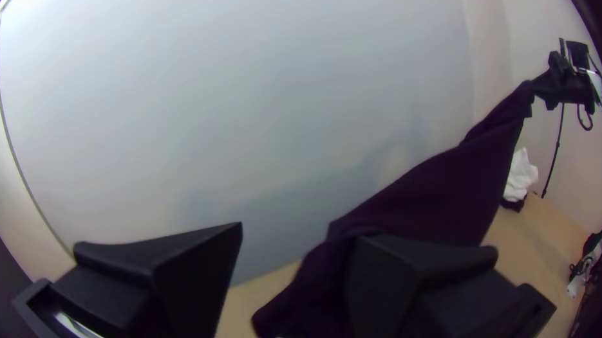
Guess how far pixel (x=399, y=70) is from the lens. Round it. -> Approximately 62 centimeters.
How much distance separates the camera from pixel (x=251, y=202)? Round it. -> Approximately 59 centimeters.
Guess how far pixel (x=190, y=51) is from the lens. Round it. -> Approximately 40 centimeters.
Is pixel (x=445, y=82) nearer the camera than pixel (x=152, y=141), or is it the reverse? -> Pixel (x=152, y=141).
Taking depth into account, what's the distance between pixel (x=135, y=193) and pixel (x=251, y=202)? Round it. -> Approximately 32 centimeters.
